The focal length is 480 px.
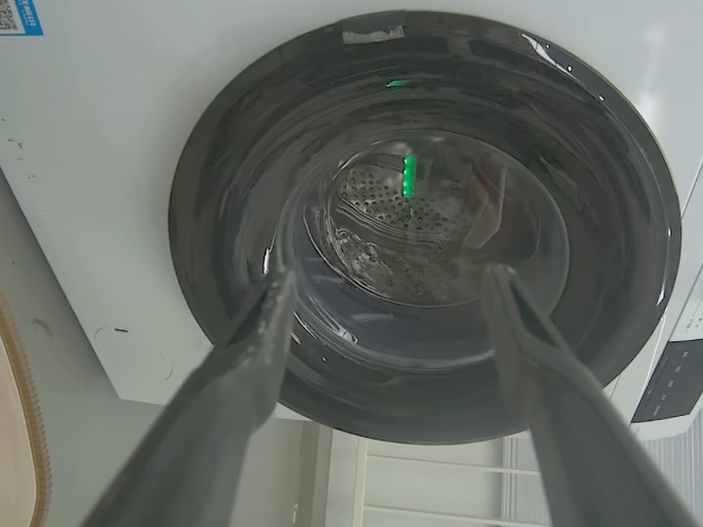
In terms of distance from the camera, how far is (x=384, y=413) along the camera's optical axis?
0.612 metres

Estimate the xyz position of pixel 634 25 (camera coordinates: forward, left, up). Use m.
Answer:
(0.342, -0.216, 0.183)

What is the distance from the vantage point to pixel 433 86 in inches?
15.15

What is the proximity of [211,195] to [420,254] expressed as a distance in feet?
0.766

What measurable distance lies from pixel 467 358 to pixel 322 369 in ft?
0.577

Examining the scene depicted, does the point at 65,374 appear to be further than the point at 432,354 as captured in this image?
Yes

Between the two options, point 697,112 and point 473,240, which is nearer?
point 697,112

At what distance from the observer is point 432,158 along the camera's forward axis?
1.543 ft

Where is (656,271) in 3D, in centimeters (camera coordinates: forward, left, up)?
(42.6, -28.4, -0.8)

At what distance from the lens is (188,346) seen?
0.694m

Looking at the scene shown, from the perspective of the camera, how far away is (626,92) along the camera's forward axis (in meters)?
0.371

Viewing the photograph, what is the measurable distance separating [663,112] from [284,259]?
1.284ft

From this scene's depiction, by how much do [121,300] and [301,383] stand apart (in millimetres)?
265

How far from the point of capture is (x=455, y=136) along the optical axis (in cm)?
42.7

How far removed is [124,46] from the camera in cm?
44.6

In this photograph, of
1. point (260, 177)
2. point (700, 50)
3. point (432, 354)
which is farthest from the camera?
point (432, 354)

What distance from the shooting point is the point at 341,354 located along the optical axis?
1.950ft

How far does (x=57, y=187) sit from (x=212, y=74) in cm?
25.5

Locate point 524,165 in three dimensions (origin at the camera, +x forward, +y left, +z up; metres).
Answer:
(0.429, -0.158, 0.090)

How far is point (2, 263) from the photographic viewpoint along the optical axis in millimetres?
614

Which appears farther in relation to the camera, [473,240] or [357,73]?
[473,240]

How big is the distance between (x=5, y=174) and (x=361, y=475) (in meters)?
2.682

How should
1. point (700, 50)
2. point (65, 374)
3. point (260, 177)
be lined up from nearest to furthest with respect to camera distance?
1. point (700, 50)
2. point (260, 177)
3. point (65, 374)
